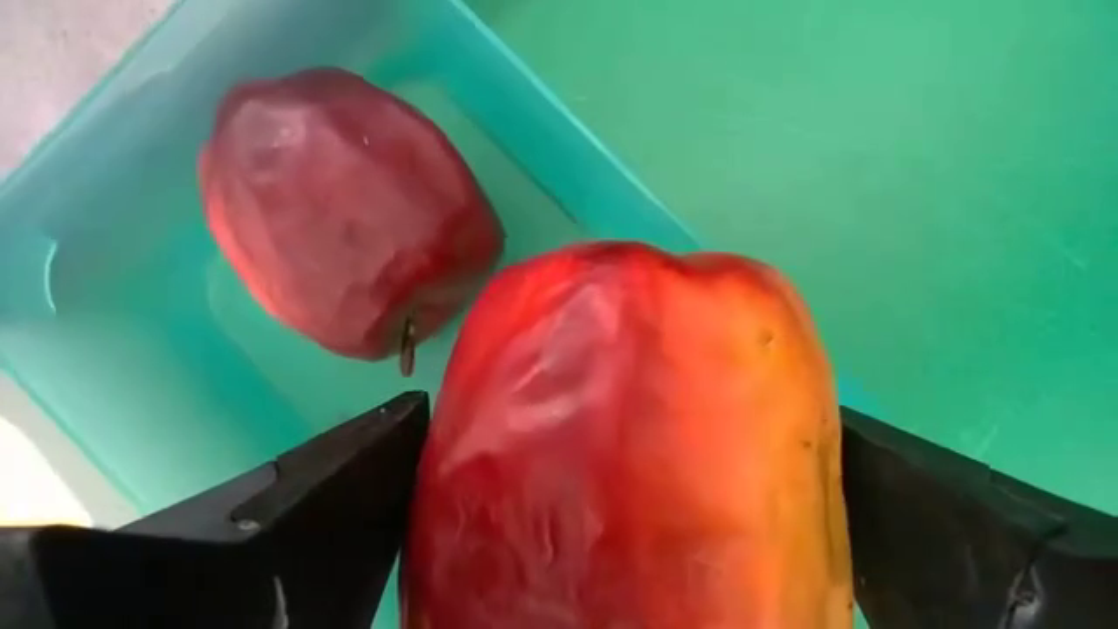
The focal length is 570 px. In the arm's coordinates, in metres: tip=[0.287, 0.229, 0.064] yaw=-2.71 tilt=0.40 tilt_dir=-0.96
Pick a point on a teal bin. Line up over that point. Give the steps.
Teal bin: pixel (105, 350)
Spot straight below the gripper: (616, 418)
Offset right in the image ≈ -0.166 m
Offset up in the image ≈ 0.015 m
Image right, in the arm's axes = (cos(yaw), sin(yaw)) = (cos(-2.71), sin(-2.71)) = (-0.908, -0.418)
Image up, in the arm's axes = (-sin(yaw), cos(yaw)) = (0.418, -0.908)
Move = offset right · image right + offset up · image up = -0.166 · (-0.908, -0.418) + 0.015 · (0.418, -0.908) = (0.157, 0.056) m
Goal = tip + move = (0.287, 0.229) + (0.157, 0.056) = (0.444, 0.285) m
Distance to move = √(0.157² + 0.056²) = 0.167 m
Lined up already (within 0.02 m)? 0.167 ≥ 0.02, so no
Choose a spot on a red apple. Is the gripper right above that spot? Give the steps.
Red apple: pixel (631, 456)
Spot straight below the gripper: (616, 418)
Offset right in the image ≈ 0.001 m
Offset up in the image ≈ 0.000 m
Image right, in the arm's axes = (cos(yaw), sin(yaw)) = (cos(-2.71), sin(-2.71)) = (-0.908, -0.418)
Image up, in the arm's axes = (-sin(yaw), cos(yaw)) = (0.418, -0.908)
Move = offset right · image right + offset up · image up = 0.001 · (-0.908, -0.418) + 0.000 · (0.418, -0.908) = (-0.001, 0.000) m
Goal = tip + move = (0.287, 0.229) + (-0.001, 0.000) = (0.286, 0.229) m
Distance to move = √((-0.001)² + 0.000²) = 0.001 m
Lined up (within 0.02 m)? 0.001 < 0.02, so yes
